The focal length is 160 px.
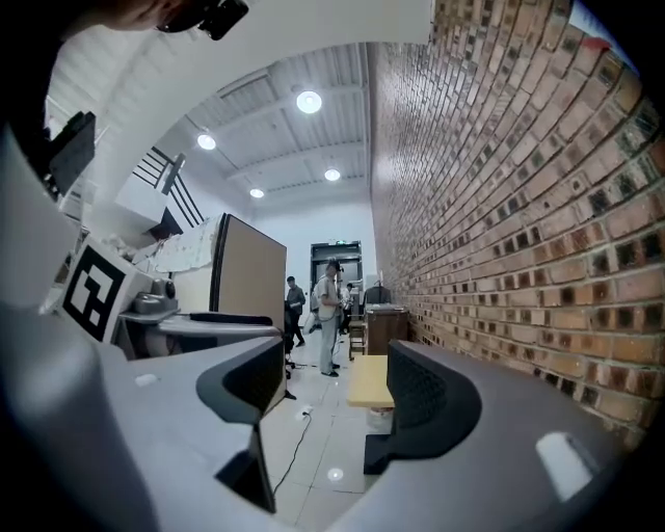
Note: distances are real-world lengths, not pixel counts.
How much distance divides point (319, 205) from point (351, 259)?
261.8cm

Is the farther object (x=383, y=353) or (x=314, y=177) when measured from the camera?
(x=314, y=177)

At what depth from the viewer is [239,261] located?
1.131 metres

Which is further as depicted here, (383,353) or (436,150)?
(383,353)

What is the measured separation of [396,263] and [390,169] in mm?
1415

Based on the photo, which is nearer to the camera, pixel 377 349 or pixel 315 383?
pixel 377 349

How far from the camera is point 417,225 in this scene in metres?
1.309

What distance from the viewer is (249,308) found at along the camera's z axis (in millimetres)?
1214

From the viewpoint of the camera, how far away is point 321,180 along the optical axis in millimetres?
6114

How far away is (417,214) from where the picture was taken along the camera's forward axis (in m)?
1.267

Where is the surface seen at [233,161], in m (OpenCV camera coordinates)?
(-3.688, -3.729, 4.490)

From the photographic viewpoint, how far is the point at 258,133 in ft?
11.759

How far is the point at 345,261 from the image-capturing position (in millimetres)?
5805

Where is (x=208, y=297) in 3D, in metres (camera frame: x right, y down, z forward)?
(-0.862, 0.228, 0.885)

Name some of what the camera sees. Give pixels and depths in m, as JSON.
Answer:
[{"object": "table", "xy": [371, 381], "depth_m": 0.732}]

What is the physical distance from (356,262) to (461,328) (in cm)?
507.0

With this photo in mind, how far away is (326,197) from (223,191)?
4.142 metres

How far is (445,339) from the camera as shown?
2.713ft
